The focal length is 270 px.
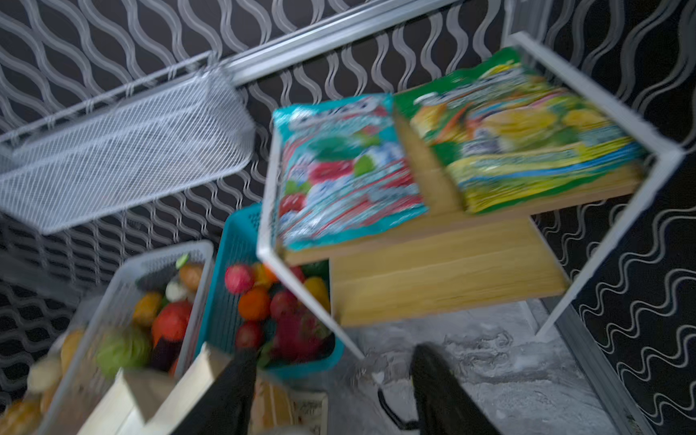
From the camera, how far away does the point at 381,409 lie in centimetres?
44.3

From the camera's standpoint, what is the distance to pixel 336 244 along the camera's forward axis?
0.234 metres

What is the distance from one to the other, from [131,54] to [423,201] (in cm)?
47.8

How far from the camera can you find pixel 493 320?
1.566ft

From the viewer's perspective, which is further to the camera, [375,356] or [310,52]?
[375,356]

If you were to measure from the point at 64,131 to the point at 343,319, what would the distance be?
0.515 meters

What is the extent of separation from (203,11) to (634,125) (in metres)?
0.482

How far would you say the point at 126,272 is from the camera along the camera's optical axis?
2.071 ft

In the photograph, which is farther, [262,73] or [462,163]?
[262,73]

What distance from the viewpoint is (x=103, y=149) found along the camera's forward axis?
12.99 inches

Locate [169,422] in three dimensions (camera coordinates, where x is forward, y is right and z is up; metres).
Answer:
(0.244, -0.163, -0.176)

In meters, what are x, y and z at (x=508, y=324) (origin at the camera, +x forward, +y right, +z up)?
(0.470, 0.264, -0.165)

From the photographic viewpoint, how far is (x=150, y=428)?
0.246 m

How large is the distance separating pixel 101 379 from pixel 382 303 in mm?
619

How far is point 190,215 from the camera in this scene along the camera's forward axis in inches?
25.21

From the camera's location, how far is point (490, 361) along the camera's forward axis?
0.446m

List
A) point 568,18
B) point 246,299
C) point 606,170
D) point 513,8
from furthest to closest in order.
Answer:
point 246,299 → point 513,8 → point 568,18 → point 606,170

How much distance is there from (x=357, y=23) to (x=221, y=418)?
426mm

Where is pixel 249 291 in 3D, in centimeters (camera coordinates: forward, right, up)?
(55.8, -20.7, -14.3)

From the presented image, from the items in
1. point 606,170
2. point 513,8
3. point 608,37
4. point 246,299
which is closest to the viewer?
point 606,170

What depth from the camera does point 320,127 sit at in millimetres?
269

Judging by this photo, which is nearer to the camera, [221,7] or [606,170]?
[606,170]

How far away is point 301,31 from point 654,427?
0.686 m
